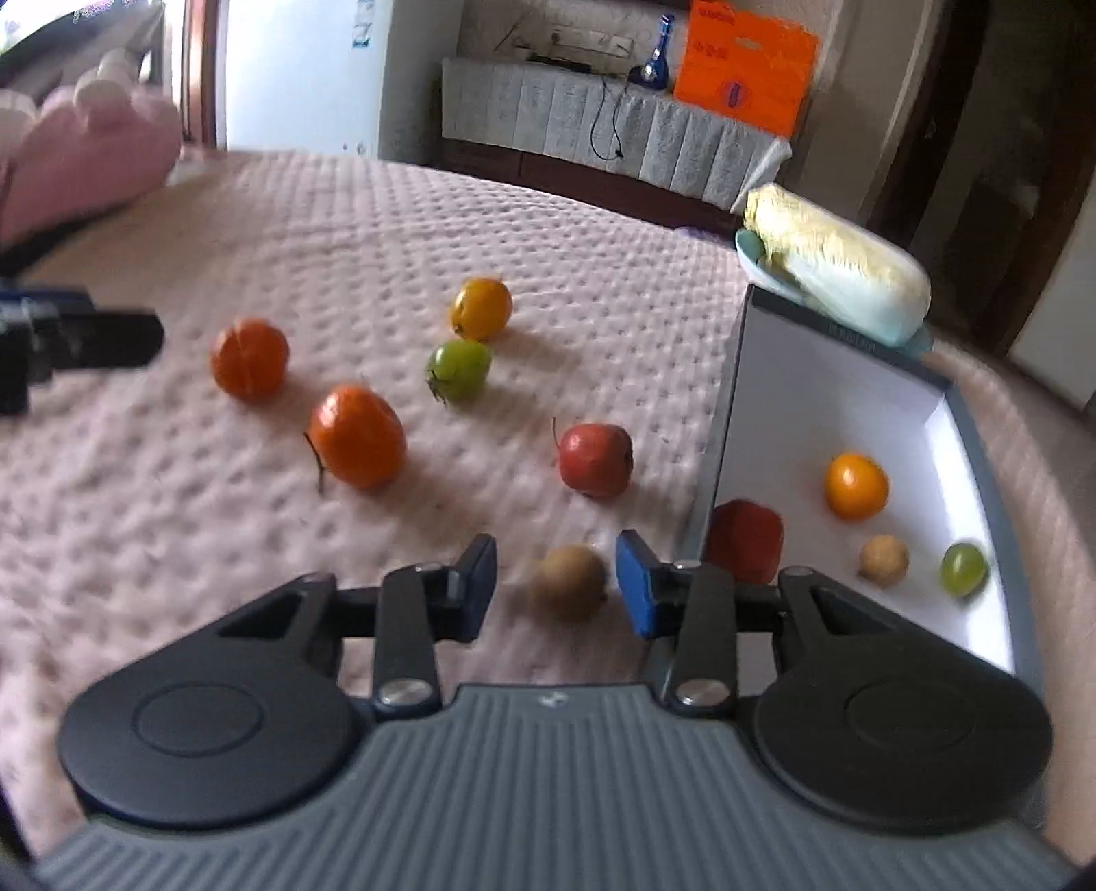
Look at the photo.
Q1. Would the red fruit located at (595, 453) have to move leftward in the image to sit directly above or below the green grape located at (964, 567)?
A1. No

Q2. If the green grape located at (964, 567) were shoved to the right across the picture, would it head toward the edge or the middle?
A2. The edge

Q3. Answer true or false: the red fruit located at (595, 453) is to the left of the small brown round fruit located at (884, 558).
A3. True

